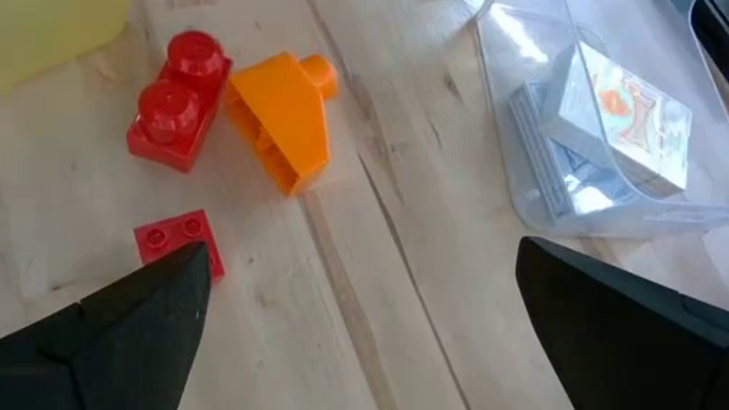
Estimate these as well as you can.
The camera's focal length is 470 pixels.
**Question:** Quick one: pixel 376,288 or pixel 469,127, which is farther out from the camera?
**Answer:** pixel 469,127

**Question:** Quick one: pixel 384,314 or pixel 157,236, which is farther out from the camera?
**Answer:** pixel 384,314

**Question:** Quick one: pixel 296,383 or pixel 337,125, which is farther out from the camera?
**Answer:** pixel 337,125

